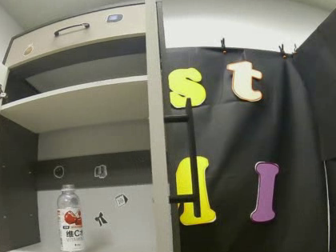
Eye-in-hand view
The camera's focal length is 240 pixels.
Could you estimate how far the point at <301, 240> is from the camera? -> 33.1 inches
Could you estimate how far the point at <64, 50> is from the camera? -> 24.0 inches
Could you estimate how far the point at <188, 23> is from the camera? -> 53.1 inches
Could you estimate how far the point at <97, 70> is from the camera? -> 29.3 inches
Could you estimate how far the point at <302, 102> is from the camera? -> 43.1 inches
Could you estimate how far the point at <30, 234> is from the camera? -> 23.5 inches
